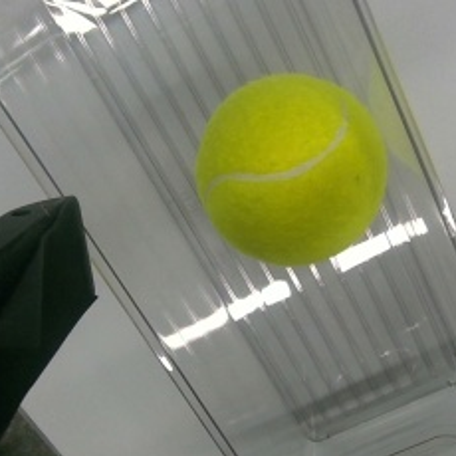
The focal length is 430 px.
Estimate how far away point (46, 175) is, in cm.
19.0
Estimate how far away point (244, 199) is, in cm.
12.8
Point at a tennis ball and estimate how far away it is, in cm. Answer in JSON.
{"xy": [290, 161], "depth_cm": 12.3}
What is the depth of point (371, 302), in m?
0.209
